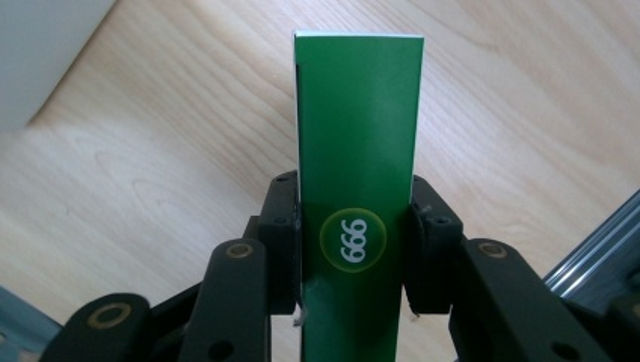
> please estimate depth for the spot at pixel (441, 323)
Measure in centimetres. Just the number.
25.1
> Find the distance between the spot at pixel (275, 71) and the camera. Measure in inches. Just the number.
8.3
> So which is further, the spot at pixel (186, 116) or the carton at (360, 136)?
spot at pixel (186, 116)
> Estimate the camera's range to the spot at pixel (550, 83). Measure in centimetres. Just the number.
21.6
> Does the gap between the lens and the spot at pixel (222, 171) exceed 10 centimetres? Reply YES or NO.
YES
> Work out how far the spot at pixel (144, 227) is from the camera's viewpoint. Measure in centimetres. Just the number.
23.0
